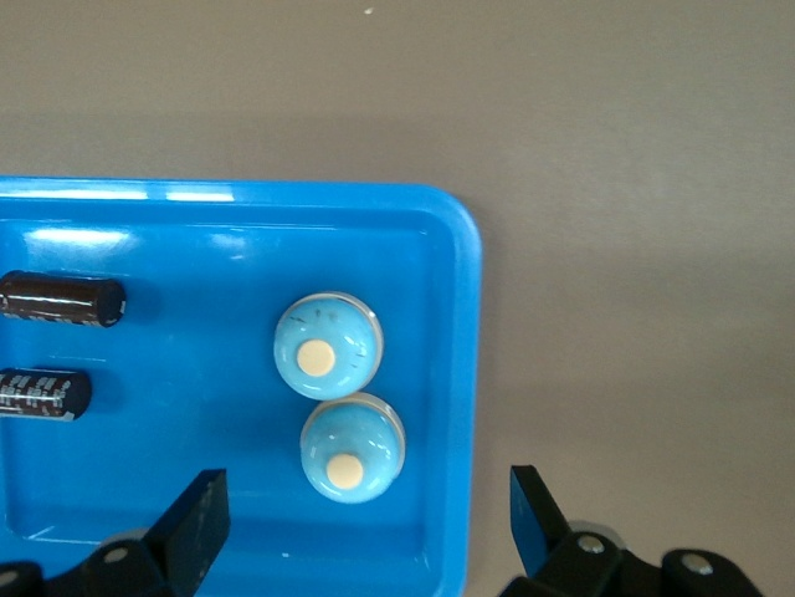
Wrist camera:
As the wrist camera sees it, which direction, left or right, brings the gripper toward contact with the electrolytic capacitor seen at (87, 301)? left
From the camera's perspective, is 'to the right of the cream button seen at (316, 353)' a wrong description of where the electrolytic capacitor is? yes
